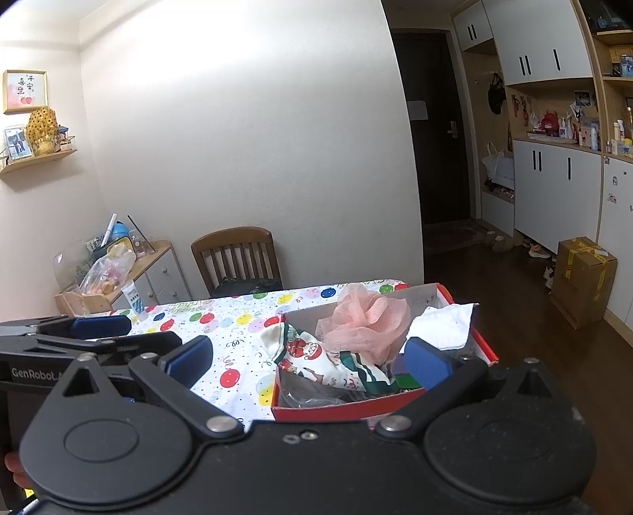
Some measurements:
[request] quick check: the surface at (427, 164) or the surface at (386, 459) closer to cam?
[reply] the surface at (386, 459)
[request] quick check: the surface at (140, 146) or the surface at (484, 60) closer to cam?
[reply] the surface at (140, 146)
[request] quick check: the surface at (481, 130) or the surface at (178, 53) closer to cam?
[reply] the surface at (178, 53)
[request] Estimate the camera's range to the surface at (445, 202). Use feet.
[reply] about 9.5 feet
